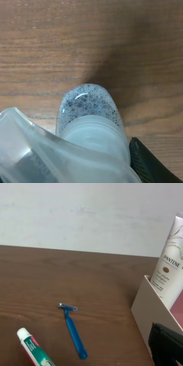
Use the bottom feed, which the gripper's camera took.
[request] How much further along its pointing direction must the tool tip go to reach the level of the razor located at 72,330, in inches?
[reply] 6 in
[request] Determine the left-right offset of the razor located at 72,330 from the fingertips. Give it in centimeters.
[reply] 1 cm right
